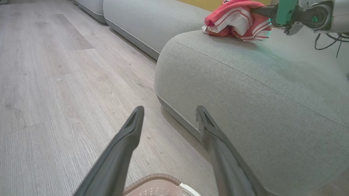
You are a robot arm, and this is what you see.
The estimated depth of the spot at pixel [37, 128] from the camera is forty-six centimetres.
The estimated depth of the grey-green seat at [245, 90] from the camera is thirty centimetres.
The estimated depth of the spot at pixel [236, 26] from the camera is thirty-seven centimetres.
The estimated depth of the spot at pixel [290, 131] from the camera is twenty-six centimetres.
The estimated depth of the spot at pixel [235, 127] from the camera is thirty-three centimetres.
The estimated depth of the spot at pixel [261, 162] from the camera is thirty-one centimetres.
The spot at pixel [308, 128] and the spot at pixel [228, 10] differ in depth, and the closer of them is the spot at pixel [308, 128].
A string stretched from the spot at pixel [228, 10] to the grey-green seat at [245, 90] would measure twenty-three centimetres.
